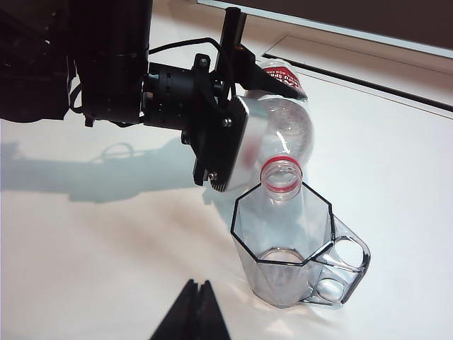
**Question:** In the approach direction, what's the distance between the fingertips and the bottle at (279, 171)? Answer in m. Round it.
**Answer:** Estimated 0.15 m.

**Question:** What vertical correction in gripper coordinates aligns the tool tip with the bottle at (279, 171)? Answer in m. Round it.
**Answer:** It's 0.05 m down in the gripper's frame.

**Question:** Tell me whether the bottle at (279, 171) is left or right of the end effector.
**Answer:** Right, as far as I can tell.

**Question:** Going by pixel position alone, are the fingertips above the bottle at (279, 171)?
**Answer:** No.

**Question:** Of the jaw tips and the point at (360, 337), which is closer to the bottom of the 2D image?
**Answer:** The point at (360, 337) is nearer the bottom of the 2D image than the jaw tips.

